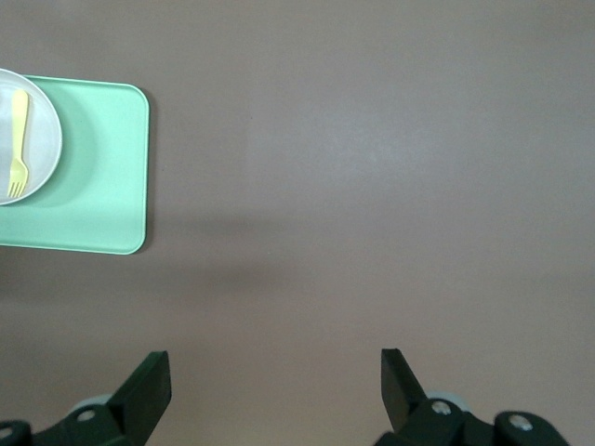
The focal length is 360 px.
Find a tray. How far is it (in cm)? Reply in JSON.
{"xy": [89, 208], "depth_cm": 57.3}
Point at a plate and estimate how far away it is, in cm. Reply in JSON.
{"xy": [42, 146], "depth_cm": 55.8}
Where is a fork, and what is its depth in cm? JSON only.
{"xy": [19, 172], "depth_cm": 55.9}
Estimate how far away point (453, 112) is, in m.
0.561
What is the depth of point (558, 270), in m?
0.595
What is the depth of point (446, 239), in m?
0.587
